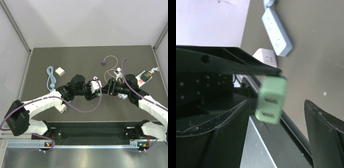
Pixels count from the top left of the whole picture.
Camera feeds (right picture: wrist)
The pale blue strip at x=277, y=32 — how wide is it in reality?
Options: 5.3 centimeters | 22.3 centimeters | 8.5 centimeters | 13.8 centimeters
5.3 centimeters
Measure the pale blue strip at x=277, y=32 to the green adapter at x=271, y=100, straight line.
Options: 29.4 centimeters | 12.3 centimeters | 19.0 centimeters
29.4 centimeters
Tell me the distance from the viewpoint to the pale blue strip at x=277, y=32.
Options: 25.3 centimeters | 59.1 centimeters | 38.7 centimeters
38.7 centimeters
